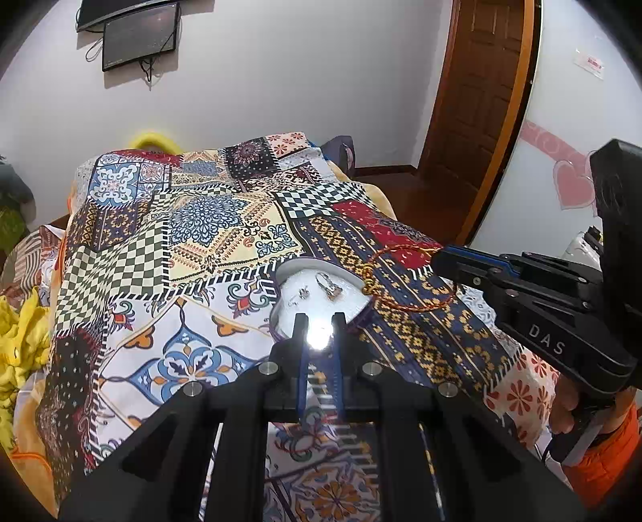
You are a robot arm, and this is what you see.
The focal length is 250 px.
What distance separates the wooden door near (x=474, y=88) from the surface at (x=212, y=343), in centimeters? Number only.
208.3
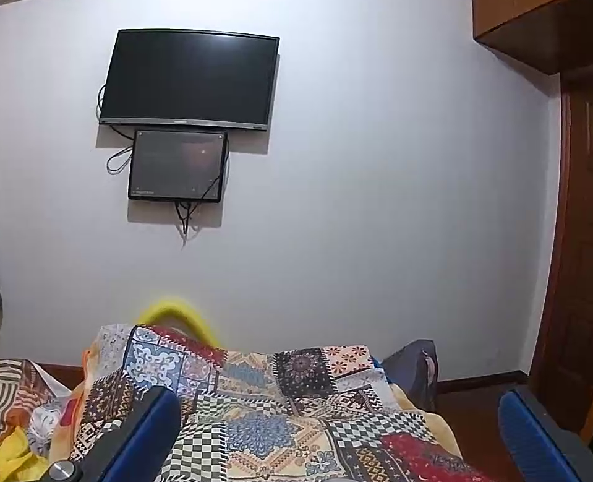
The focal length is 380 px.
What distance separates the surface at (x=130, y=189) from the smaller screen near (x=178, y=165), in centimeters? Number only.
22.0
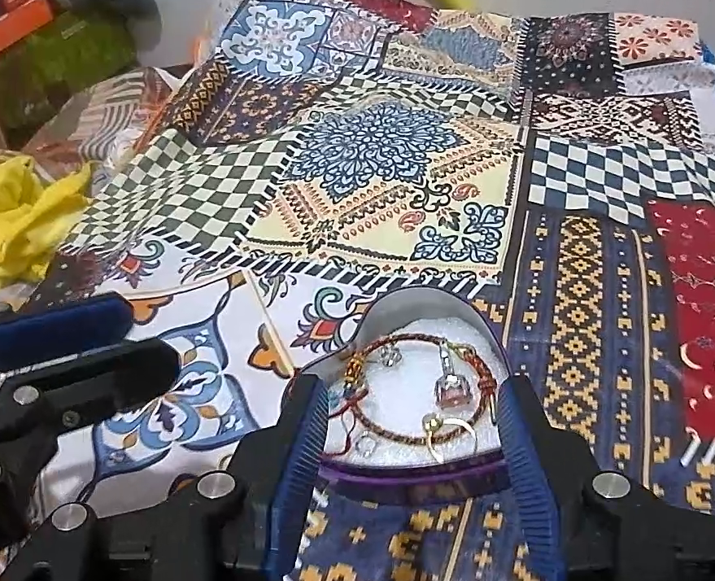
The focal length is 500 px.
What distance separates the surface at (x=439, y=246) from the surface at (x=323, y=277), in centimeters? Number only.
7.2
